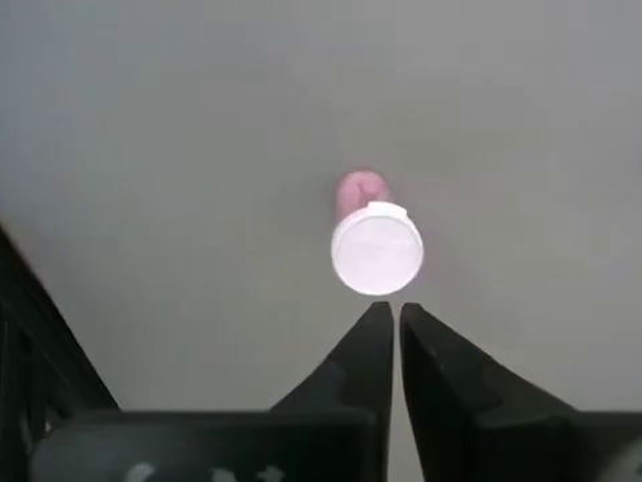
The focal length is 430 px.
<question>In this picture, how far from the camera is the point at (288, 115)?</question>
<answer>16.0 centimeters</answer>
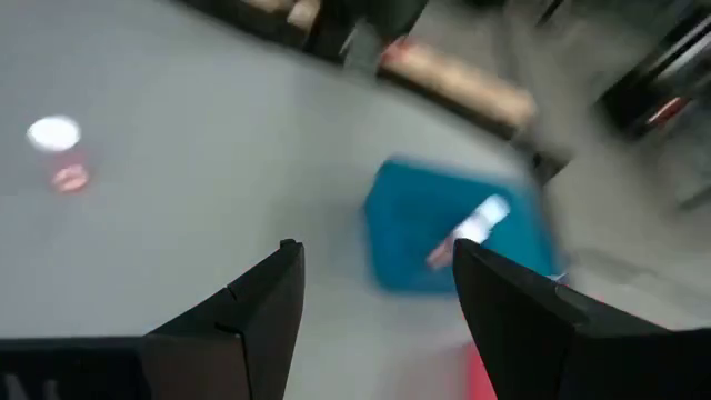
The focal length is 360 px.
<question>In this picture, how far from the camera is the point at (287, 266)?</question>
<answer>8.7 centimeters</answer>
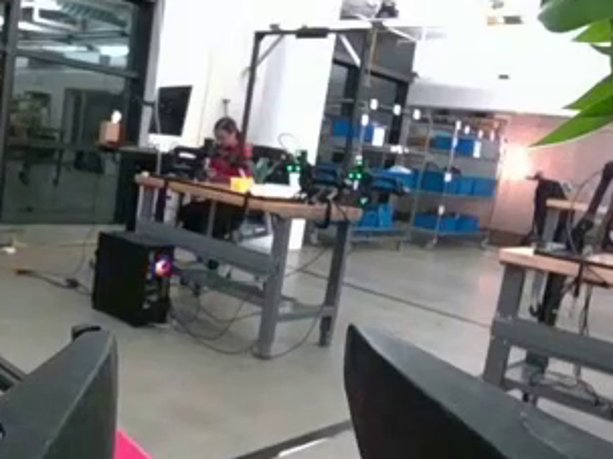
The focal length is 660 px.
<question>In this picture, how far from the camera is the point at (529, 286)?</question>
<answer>269.4 centimeters</answer>
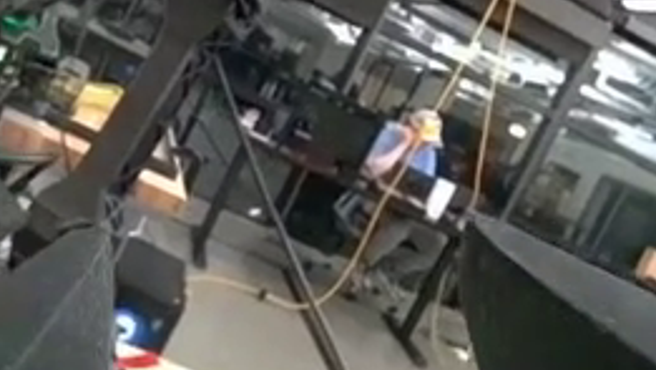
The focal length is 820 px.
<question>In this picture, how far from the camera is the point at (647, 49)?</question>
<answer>462.8 centimeters</answer>
